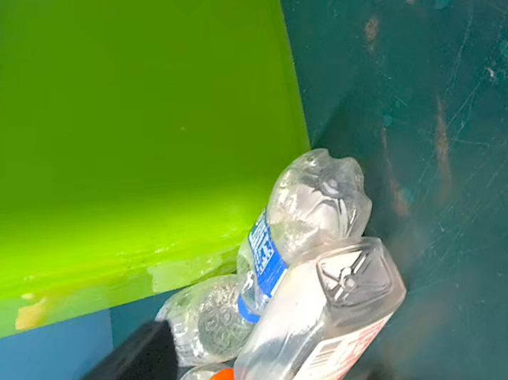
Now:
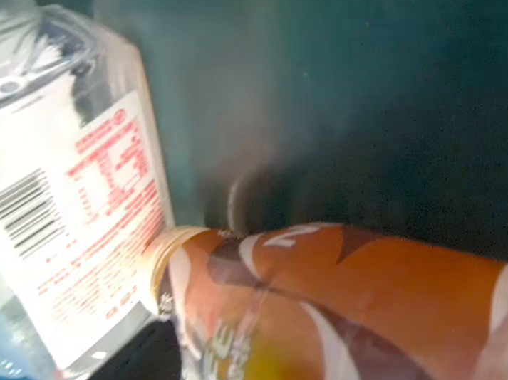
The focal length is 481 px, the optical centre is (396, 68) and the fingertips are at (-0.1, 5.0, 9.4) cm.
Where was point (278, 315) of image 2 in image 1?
out of view
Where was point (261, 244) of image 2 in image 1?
out of view
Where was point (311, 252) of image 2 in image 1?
out of view
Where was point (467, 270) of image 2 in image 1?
out of view
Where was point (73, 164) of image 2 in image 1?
[353, 339]
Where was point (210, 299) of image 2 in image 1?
out of view
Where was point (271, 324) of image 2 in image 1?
out of view
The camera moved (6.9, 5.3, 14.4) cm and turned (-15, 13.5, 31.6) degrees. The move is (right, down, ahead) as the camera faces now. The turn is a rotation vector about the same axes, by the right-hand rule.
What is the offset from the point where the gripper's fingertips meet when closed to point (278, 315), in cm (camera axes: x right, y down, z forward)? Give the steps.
In image 1: out of view, so can't triangulate
Estimated depth ≈ 10.6 cm
Right of the camera ≈ -2.6 cm
Down from the camera ≈ 5.1 cm
From the fingertips = (right, down, depth) - fingertips = (-2.6, 5.1, 10.6) - (-0.1, 5.0, 9.4) = (-2.5, 0.1, 1.2) cm
Between the fingers? maybe
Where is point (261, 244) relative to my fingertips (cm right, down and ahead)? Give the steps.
In image 1: out of view, so can't triangulate
Estimated depth ≈ 13.3 cm
Right of the camera ≈ -3.7 cm
Down from the camera ≈ 4.6 cm
From the fingertips = (right, down, depth) - fingertips = (-3.7, 4.6, 13.3) - (-0.1, 5.0, 9.4) = (-3.6, -0.4, 3.9) cm
Between the fingers? no
